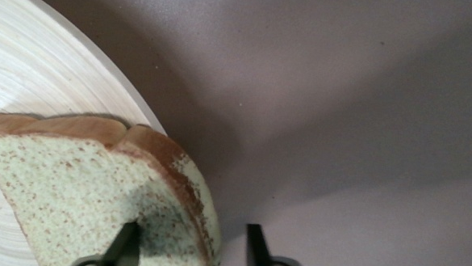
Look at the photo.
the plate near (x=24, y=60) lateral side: left
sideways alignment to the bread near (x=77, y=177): 5.8 cm left
